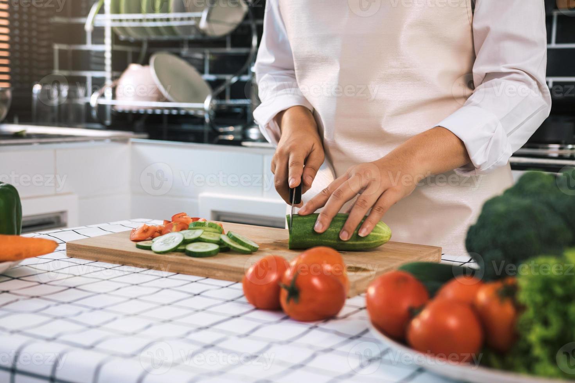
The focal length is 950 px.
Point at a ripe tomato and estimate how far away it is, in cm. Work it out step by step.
Pixel: (446, 331)
Opposite edges: (408, 325), (483, 336)
Apparent size = sqrt((483 - 408)**2 + (336 - 325)**2) = 76 px
Real size ~ 6.9 cm
Depth = focal length * real size / apparent size = 950 * 6.9 / 76 = 86.2 cm
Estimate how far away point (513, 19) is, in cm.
137.8
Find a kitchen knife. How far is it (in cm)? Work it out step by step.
Pixel: (295, 200)
Opposite edges: (290, 232), (302, 178)
Apparent size = sqrt((302 - 290)**2 + (232 - 178)**2) = 55 px
Real size ~ 8.0 cm
Depth = focal length * real size / apparent size = 950 * 8.0 / 55 = 138.2 cm
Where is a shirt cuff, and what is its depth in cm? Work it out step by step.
Pixel: (479, 139)
Opposite edges: (460, 108), (496, 167)
Apparent size = sqrt((496 - 460)**2 + (167 - 108)**2) = 69 px
Real size ~ 9.9 cm
Depth = focal length * real size / apparent size = 950 * 9.9 / 69 = 136.3 cm
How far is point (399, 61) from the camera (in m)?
1.455
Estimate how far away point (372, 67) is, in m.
1.473
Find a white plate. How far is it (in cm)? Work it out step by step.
Pixel: (178, 79)
Opposite edges: (150, 58), (205, 99)
Apparent size = sqrt((205 - 150)**2 + (99 - 58)**2) = 69 px
Real size ~ 18.7 cm
Depth = focal length * real size / apparent size = 950 * 18.7 / 69 = 257.5 cm
